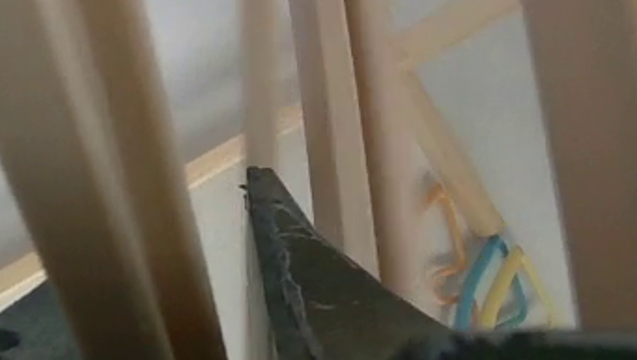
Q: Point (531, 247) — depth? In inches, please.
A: 23.7 in
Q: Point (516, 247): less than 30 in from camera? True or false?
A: True
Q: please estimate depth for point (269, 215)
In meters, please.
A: 0.113 m
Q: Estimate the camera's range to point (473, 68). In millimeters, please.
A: 606 mm
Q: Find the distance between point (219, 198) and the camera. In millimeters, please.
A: 522 mm
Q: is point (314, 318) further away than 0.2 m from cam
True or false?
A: False
